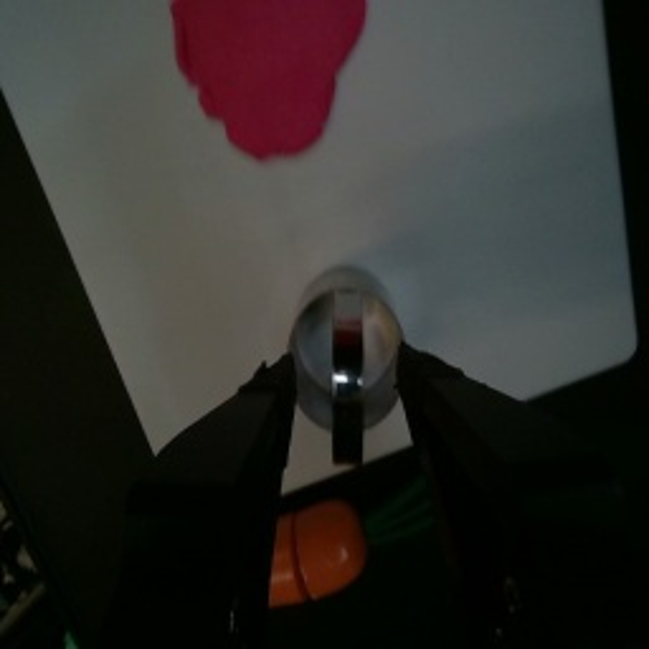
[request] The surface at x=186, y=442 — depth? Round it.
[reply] Looks like 9 centimetres.
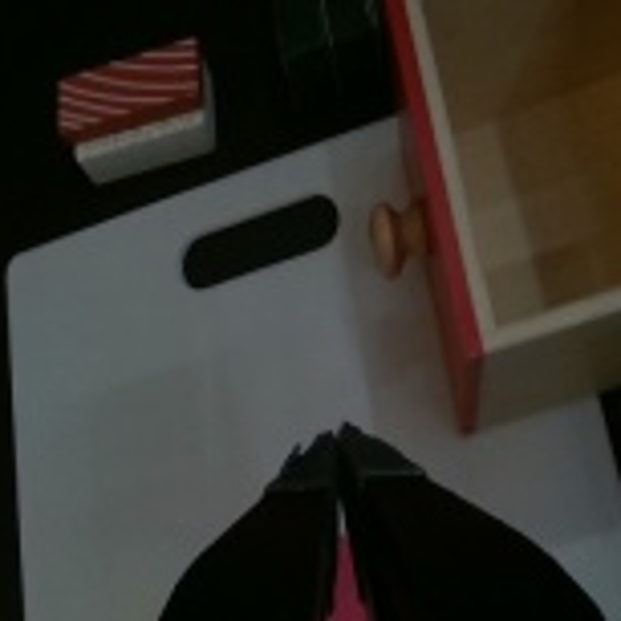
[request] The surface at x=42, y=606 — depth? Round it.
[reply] Looks like 30 centimetres.
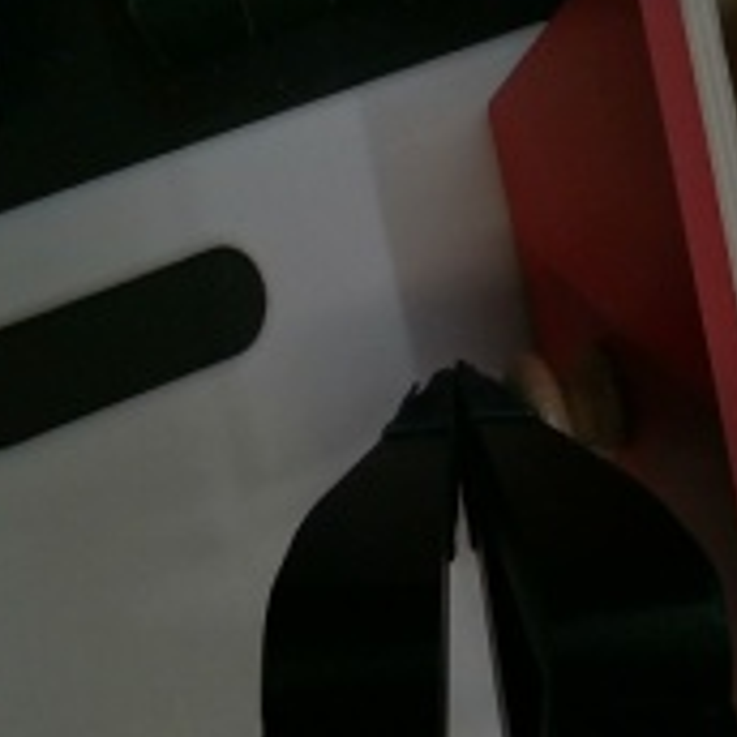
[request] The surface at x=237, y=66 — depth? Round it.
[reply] Looks like 18 centimetres.
